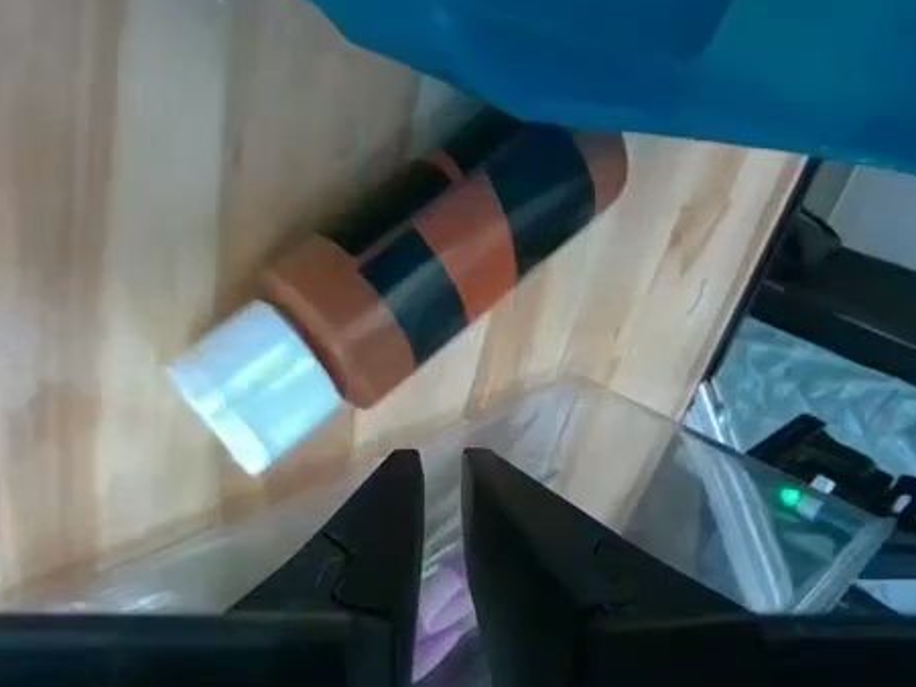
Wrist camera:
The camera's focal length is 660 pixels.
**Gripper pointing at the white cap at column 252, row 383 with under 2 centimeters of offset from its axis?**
No

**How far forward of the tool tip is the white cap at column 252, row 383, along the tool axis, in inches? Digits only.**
0.4

